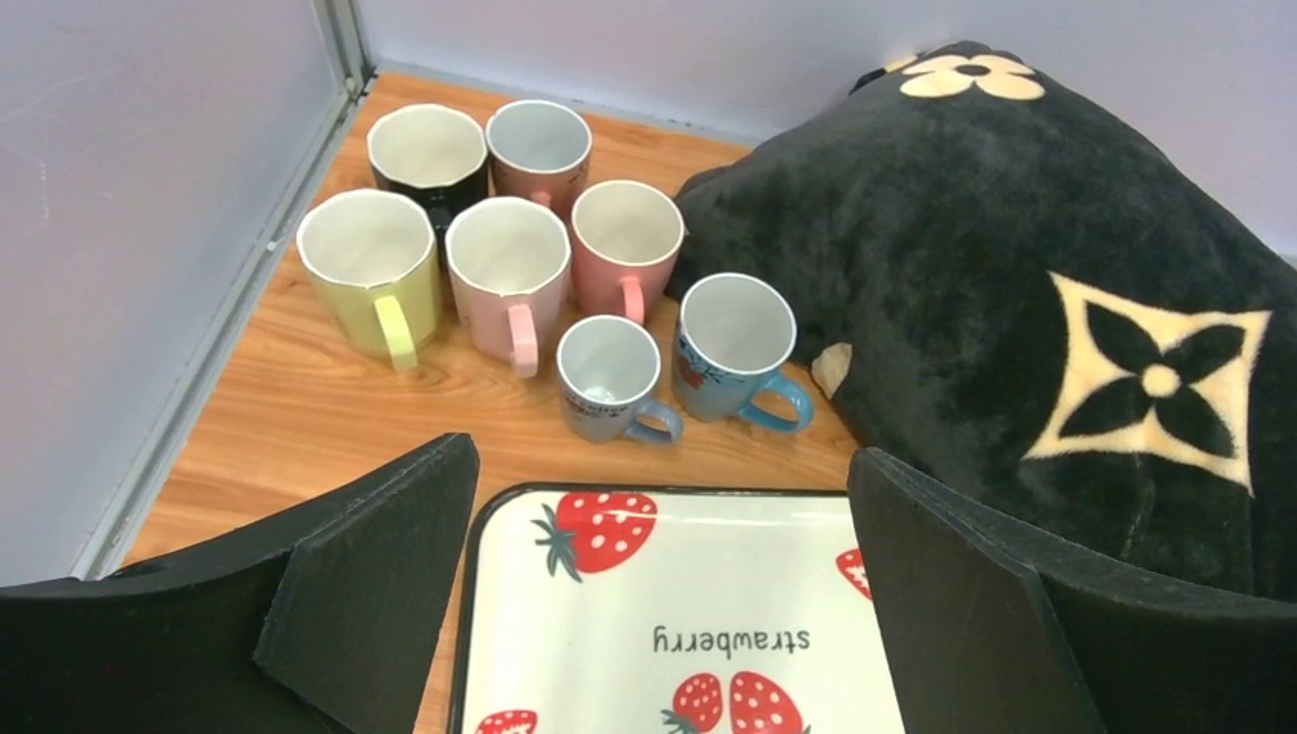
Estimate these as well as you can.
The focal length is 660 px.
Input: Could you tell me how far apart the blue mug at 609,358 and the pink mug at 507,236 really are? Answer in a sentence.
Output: That's roughly 11.3 centimetres.
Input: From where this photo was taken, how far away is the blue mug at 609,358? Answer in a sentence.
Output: I'd estimate 45.8 centimetres.
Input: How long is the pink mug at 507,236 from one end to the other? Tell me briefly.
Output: 11.5 centimetres, roughly.
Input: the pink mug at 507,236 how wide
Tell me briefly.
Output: Roughly 7.4 centimetres.
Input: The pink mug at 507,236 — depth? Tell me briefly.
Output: Somewhere near 46.5 centimetres.
